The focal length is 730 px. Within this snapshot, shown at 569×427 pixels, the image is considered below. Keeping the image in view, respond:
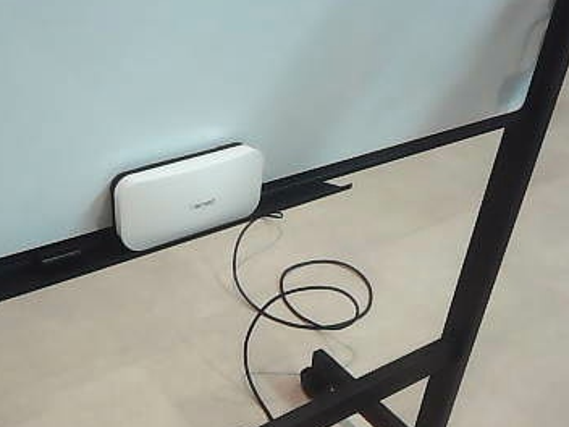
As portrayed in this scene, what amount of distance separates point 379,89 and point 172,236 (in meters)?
0.24

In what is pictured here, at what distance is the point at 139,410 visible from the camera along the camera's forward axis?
1306mm

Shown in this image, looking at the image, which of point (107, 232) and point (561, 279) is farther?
point (561, 279)

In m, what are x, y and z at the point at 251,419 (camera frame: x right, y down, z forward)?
(-0.059, 0.375, 1.308)

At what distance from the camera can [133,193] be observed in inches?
21.22

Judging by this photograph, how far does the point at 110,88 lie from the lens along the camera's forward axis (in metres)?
0.51

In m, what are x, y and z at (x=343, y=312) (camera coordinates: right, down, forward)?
(0.128, 0.216, 1.600)

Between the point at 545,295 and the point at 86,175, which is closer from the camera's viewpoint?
the point at 86,175

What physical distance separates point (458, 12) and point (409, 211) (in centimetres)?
131.5

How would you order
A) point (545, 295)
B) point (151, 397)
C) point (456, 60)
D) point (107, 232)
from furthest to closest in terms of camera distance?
point (545, 295), point (151, 397), point (456, 60), point (107, 232)

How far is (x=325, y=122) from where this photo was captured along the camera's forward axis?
0.66 m

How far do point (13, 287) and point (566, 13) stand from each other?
0.61 meters

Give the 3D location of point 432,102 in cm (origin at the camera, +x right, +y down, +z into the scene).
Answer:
(14.1, -10.6, 74.2)

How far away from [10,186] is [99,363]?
0.97 metres

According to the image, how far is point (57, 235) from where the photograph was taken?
0.54 m

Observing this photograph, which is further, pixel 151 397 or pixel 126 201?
pixel 151 397

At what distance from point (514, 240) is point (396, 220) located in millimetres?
290

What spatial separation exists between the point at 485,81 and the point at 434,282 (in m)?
1.00

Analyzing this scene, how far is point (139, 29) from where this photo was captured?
0.51 metres

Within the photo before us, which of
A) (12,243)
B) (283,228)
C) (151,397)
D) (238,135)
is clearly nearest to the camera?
(12,243)

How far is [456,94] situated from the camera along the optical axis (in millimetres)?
761

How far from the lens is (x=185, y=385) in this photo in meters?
1.37

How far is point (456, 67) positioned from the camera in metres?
0.74
